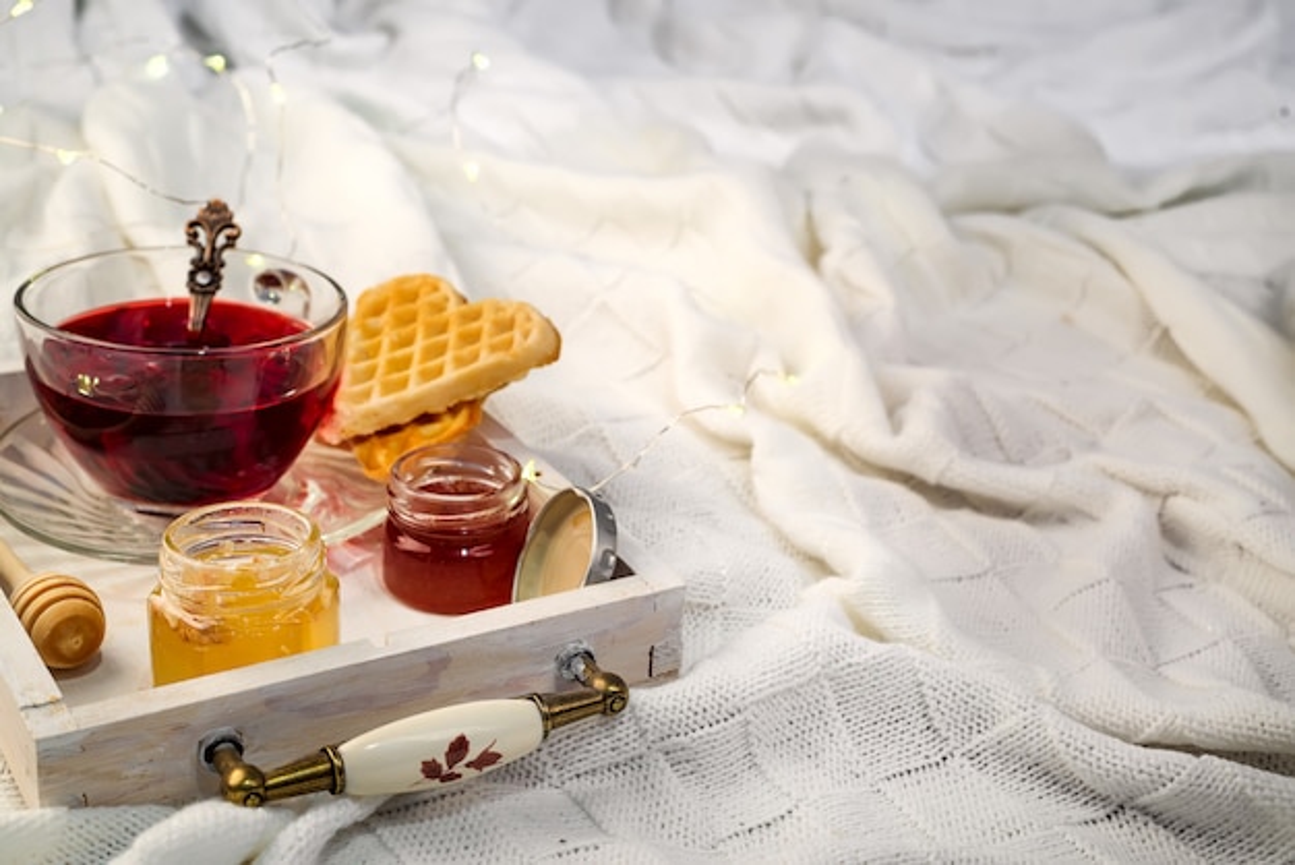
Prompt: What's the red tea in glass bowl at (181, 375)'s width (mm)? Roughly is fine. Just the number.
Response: 93

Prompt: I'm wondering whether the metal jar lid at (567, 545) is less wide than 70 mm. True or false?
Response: True

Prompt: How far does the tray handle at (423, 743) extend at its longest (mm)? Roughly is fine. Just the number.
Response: 109

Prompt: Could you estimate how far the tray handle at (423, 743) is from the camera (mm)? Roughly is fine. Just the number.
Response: 713

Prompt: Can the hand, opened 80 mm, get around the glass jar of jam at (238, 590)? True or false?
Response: True

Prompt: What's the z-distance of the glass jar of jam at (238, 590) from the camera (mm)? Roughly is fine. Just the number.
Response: 729

